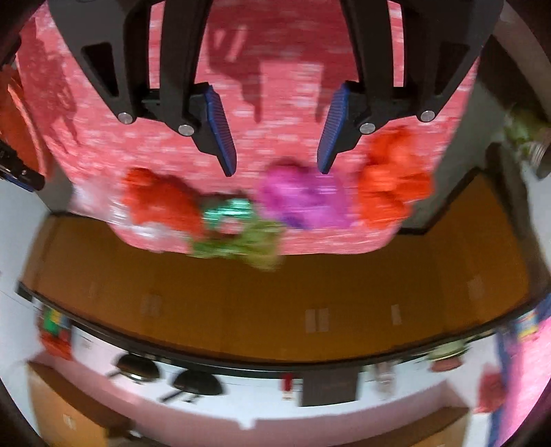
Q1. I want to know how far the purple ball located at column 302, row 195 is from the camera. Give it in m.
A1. 0.208 m.

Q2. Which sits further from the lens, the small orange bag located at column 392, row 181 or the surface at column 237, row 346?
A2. The surface at column 237, row 346.

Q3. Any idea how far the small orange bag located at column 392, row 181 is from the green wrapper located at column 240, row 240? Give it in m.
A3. 0.216 m.

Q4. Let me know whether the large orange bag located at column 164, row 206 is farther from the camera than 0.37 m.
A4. No.

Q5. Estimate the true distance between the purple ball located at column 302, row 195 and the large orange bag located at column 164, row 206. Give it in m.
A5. 0.152 m.

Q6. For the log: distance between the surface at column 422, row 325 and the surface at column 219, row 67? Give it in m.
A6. 1.235 m.

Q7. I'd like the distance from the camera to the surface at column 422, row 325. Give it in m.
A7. 0.807 m.

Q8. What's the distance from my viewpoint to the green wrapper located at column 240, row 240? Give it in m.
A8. 0.306 m.

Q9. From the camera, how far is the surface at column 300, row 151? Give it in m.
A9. 0.213 m.

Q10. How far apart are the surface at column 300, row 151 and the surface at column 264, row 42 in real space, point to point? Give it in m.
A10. 0.119 m.

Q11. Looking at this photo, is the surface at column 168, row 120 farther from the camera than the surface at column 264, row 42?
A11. No.

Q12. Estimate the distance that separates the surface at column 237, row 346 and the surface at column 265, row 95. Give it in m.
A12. 0.878 m.

